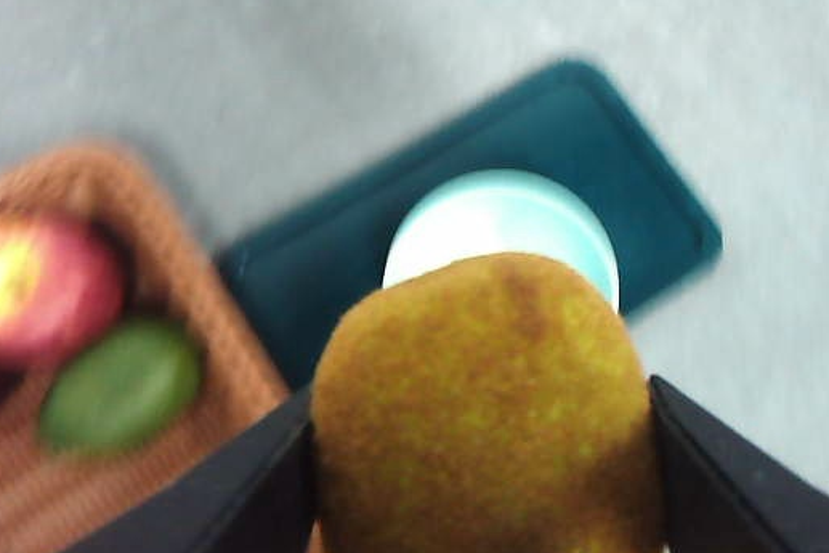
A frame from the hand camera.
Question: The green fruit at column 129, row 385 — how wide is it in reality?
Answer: 5.0 centimetres

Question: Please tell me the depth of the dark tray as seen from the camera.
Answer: 45.7 centimetres

